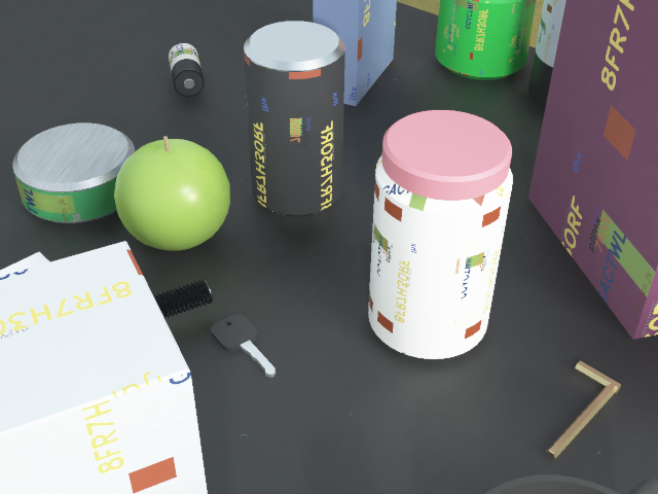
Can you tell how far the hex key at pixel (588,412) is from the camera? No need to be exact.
Around 479 millimetres.

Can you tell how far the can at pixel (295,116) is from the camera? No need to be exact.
Around 563 millimetres.

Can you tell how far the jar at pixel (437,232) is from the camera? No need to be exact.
Around 447 millimetres.

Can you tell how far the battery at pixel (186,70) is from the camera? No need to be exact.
Around 731 millimetres.

